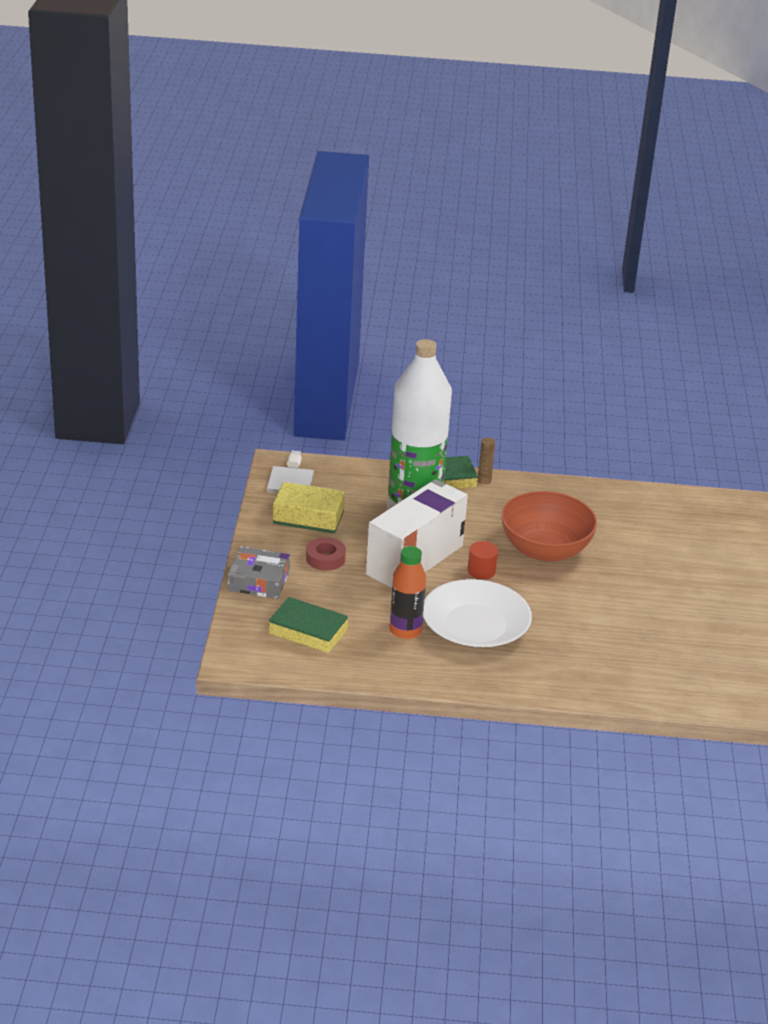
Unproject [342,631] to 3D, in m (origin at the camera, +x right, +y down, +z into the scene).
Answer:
(-0.060, 0.174, 2.559)

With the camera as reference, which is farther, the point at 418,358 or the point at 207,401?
the point at 207,401

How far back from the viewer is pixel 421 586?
252.4 centimetres

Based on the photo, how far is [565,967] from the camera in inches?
124.51

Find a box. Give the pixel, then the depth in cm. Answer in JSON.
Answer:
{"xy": [259, 572], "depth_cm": 262.8}

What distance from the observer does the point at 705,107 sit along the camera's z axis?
667.4cm

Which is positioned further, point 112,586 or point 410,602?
point 112,586

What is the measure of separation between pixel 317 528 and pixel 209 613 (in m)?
1.23

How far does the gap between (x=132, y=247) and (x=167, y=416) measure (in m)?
0.48

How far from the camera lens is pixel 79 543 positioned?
4153 mm

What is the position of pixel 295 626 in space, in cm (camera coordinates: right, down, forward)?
(-12.7, 16.5, 253.6)

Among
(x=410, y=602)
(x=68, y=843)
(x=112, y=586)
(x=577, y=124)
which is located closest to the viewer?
(x=410, y=602)

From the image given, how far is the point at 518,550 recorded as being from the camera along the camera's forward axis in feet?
9.08

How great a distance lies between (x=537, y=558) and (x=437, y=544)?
0.516 feet

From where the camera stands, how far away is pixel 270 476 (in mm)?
2890

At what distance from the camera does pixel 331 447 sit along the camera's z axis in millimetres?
4558

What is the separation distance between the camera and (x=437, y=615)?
2.60m

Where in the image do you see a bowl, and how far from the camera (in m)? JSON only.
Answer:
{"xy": [548, 525], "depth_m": 2.809}

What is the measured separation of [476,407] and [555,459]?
31.2cm
